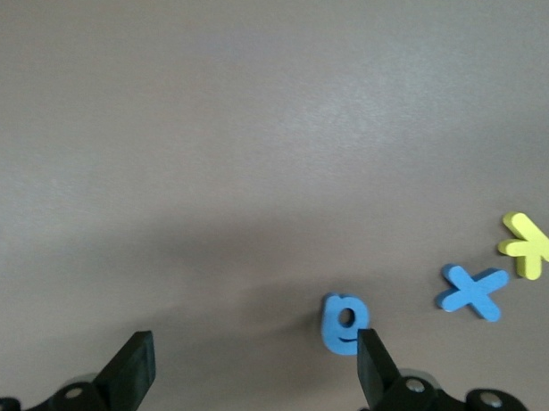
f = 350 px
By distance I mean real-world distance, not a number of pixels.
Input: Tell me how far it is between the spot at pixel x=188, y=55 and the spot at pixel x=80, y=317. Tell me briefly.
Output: 159 millimeters or so.
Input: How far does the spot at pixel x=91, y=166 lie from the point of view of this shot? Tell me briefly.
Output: The depth is 191 millimeters.
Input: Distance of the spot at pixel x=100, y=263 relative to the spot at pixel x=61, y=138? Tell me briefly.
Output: Just about 72 millimeters.
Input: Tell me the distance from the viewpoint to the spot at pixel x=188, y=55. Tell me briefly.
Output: The depth is 184 millimeters.
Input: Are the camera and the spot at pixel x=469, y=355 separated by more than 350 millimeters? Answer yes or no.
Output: no
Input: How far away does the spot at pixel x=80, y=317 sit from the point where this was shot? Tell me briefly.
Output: Estimated at 198 millimeters.
